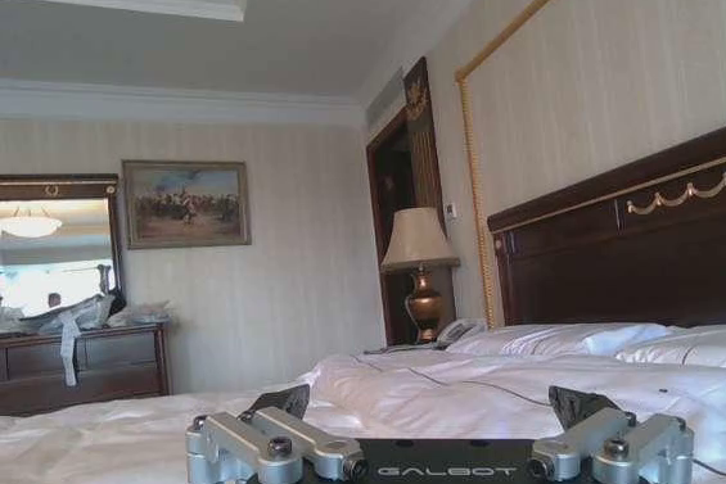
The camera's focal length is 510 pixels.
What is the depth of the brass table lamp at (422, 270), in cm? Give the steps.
True size ≈ 60.0 cm
Edge pixels: (396, 212), (441, 311)
Size in the image = √((441 − 396)² + (311 − 212)²) = 109 px
Depth = focal length × true size / size in the image = 510 × 60.0 / 109 = 280.7 cm
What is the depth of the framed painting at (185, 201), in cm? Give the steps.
True size ≈ 59.9 cm
Edge pixels: (184, 162), (188, 246)
Size in the image = √((188 − 184)² + (246 − 162)²) = 84 px
Depth = focal length × true size / size in the image = 510 × 59.9 / 84 = 363.7 cm
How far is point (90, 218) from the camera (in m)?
3.281
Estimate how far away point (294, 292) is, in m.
3.792
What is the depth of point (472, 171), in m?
2.597
